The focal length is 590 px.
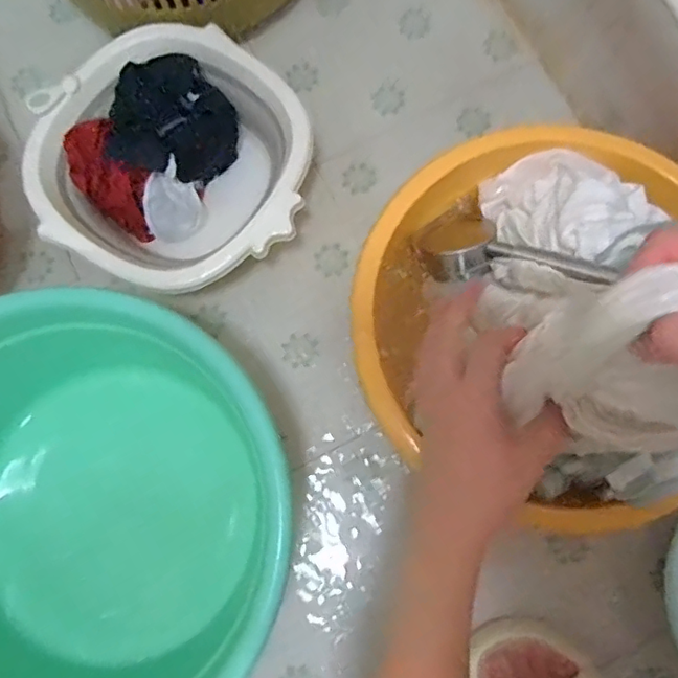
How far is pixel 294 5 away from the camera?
71.8 centimetres

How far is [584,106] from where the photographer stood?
0.687 metres

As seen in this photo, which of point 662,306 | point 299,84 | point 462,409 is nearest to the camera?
point 662,306

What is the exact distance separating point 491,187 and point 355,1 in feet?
1.123

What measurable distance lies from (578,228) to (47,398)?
54.8 cm

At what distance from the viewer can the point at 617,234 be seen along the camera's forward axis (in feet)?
1.668

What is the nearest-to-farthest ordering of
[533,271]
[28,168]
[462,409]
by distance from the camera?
[462,409], [533,271], [28,168]

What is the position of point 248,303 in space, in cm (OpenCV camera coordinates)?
(-10.1, -3.9, 65.6)

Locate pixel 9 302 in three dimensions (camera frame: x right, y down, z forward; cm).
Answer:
(-28.4, -3.1, 50.6)

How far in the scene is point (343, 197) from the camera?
681 mm

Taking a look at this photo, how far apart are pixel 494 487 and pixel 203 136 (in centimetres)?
47.5

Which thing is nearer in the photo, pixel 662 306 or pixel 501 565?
pixel 662 306

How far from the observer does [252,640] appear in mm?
444

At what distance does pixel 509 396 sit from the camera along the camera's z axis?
0.349 metres

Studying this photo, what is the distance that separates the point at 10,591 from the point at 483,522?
0.484 meters

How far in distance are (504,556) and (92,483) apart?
0.451 metres

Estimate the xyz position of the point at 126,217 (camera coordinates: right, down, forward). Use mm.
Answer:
(-229, -131, 629)

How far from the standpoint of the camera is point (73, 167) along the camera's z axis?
0.622 metres

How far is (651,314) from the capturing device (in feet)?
0.854

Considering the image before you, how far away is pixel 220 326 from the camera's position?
0.653 m

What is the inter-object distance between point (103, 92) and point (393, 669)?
1.997 ft

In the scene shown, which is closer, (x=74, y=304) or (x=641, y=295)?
(x=641, y=295)

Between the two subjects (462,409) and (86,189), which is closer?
(462,409)
